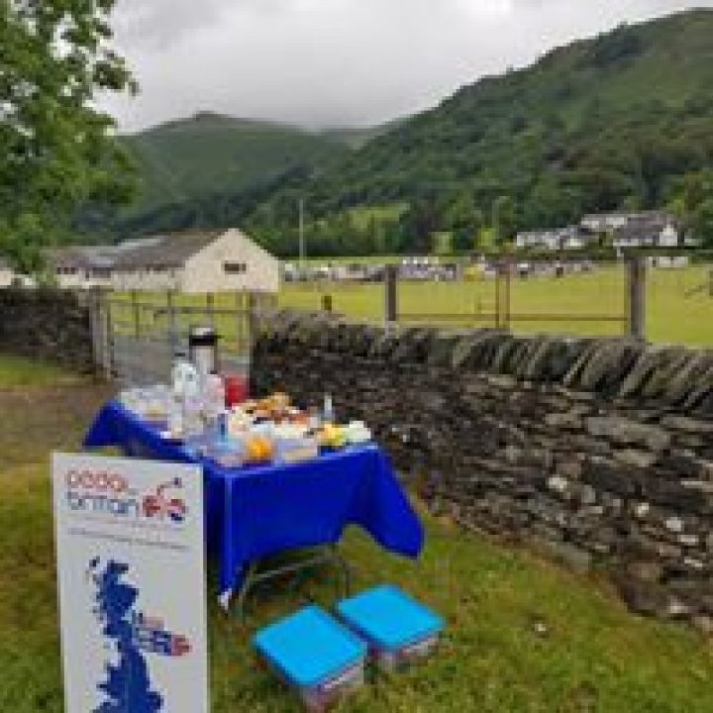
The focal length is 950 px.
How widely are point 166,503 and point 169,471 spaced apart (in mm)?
124

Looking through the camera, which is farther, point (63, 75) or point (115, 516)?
point (63, 75)

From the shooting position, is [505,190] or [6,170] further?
[505,190]

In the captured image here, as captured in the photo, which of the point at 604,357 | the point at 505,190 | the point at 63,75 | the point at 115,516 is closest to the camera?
the point at 115,516

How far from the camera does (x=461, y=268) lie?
39.2 ft

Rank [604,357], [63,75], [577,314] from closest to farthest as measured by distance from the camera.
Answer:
[604,357], [577,314], [63,75]

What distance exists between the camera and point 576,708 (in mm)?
4578

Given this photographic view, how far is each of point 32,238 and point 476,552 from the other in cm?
1314

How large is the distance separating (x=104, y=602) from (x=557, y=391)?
3402 mm

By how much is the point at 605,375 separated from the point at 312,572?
2.26m

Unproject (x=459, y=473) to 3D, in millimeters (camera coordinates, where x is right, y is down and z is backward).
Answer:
(798, 904, -7312)

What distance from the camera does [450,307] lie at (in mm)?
11859

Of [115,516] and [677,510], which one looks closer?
[115,516]

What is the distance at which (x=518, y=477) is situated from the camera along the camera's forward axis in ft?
21.8

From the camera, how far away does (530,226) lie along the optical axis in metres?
50.9

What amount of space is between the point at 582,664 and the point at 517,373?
216 centimetres

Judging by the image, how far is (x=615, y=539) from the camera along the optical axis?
580cm

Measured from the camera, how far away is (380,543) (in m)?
5.55

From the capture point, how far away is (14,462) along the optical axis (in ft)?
32.4

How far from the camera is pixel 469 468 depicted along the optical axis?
7.18m

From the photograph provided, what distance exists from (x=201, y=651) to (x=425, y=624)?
1621 mm

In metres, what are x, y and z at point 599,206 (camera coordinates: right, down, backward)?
(16.17, -9.98, -63.09)

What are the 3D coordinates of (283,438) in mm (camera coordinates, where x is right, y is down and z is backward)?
(-408, 458, -5324)
